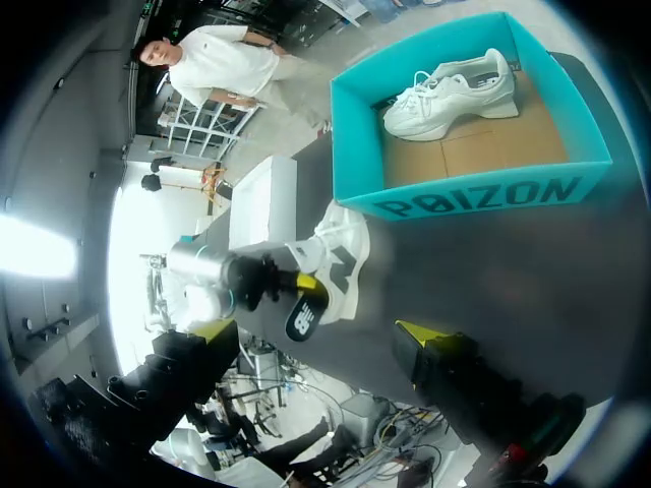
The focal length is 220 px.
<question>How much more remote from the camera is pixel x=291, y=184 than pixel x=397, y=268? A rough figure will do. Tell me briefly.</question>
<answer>That's about 27 centimeters.</answer>
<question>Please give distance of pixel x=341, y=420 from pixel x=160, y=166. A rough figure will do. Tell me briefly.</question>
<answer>Somewhere around 530 centimeters.</answer>
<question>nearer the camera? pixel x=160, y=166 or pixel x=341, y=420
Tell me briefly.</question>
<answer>Pixel x=341, y=420 is closer.</answer>
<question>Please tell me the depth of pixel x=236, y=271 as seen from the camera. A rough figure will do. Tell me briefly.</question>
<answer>Roughly 43 centimeters from the viewpoint.</answer>
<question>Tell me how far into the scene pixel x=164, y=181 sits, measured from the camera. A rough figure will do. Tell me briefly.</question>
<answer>Estimated at 368 centimeters.</answer>
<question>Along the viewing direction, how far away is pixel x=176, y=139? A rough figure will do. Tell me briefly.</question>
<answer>That's 377 centimeters.</answer>
